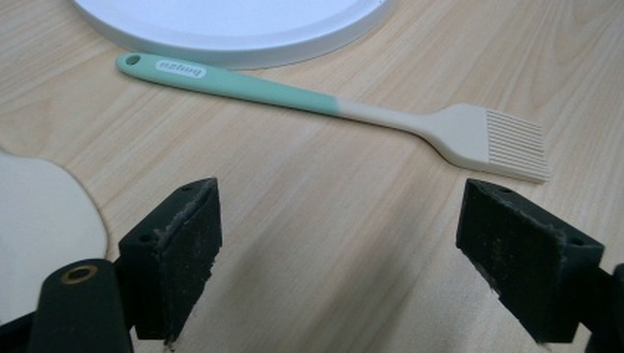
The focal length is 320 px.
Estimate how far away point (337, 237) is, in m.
0.125
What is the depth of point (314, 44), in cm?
16.1
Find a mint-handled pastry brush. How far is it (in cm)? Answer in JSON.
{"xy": [487, 141], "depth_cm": 14.0}
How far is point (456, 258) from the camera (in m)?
0.124
